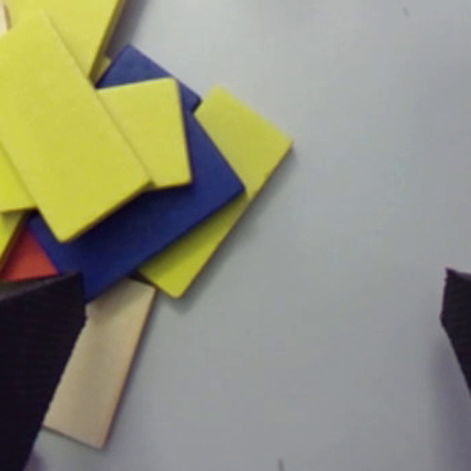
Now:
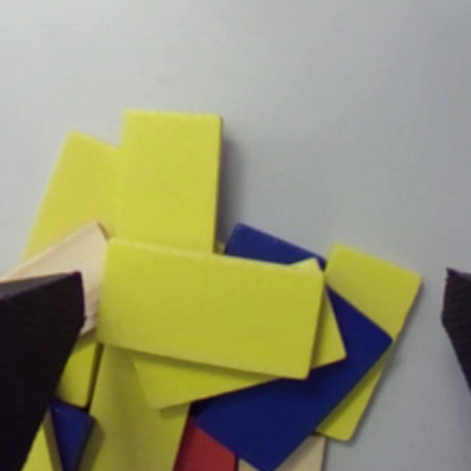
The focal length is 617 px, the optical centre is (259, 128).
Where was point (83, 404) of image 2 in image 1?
out of view
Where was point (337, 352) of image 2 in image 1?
[181, 174]
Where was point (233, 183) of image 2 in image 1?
[134, 9]
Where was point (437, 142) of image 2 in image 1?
[342, 25]
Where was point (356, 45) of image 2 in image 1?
out of view
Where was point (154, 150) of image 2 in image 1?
out of view
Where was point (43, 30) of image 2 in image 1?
out of view
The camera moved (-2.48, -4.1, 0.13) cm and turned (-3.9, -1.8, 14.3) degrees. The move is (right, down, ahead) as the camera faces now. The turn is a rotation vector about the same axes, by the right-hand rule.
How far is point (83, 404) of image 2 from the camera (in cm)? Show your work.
Match in image 1: out of view, so can't triangulate
Estimated depth ≈ 12.2 cm
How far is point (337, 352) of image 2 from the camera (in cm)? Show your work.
Match in image 1: (181, 174)
Lens distortion: too large to triangulate
Estimated depth ≈ 11.7 cm
